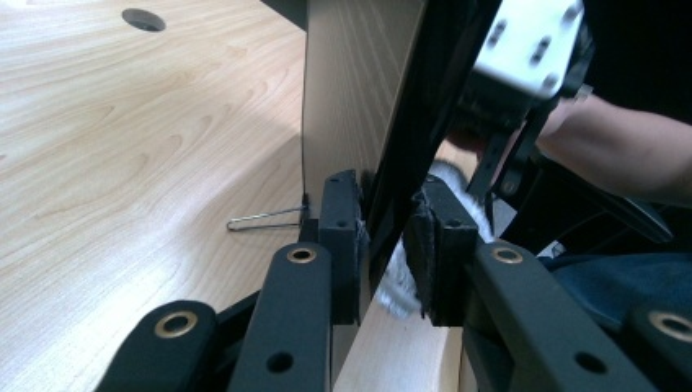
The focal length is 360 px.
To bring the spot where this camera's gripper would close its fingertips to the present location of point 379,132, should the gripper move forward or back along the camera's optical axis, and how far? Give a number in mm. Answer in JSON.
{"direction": "back", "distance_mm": 20}

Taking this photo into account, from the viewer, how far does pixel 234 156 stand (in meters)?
0.37

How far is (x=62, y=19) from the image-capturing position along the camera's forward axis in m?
0.38

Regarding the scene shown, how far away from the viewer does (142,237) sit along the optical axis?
273mm

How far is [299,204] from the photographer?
0.36 meters

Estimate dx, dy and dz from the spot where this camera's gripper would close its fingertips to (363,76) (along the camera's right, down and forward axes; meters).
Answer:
(-0.004, -0.042, 0.008)

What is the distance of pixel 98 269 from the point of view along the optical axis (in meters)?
0.24

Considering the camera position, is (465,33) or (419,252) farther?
(419,252)

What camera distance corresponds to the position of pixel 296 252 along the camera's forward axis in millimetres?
76

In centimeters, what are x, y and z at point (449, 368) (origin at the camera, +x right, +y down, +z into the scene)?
(9.5, 15.7, 32.2)

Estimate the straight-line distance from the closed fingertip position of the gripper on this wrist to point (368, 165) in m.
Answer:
0.01

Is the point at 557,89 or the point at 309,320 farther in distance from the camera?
the point at 557,89

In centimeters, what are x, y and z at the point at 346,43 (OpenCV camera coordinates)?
(0.0, -7.3, 16.8)

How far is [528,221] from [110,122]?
1.909 feet

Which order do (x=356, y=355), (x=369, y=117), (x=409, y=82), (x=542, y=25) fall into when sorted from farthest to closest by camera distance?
1. (x=356, y=355)
2. (x=542, y=25)
3. (x=369, y=117)
4. (x=409, y=82)

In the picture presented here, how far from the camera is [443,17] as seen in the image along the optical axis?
2.58 inches

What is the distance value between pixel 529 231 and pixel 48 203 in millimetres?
618

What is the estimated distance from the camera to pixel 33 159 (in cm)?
27.3

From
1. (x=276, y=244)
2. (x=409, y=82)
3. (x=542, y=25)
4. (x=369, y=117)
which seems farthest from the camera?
(x=276, y=244)

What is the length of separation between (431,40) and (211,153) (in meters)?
0.33

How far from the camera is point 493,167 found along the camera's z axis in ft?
0.70

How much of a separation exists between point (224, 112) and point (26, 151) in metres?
0.18

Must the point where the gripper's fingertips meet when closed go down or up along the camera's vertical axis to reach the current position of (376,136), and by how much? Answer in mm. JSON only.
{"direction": "up", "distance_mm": 18}

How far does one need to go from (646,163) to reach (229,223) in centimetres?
42.3

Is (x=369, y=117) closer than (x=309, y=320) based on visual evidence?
No

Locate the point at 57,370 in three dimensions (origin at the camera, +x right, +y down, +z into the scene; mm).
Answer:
(-167, 101, 204)

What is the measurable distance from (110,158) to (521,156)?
0.32 m
